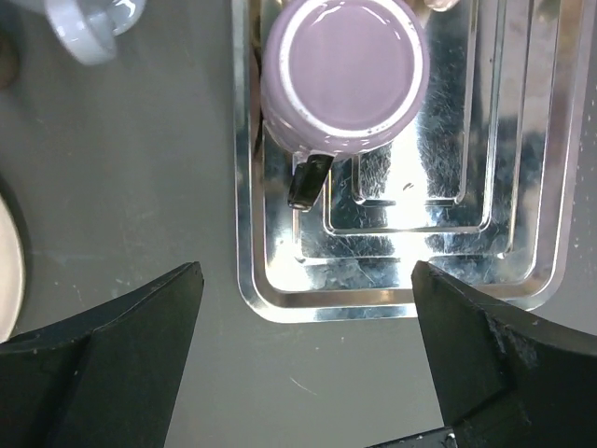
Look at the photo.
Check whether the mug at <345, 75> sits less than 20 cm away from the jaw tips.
Yes
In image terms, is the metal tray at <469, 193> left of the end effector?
No
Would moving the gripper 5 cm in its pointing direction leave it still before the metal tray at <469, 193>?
Yes
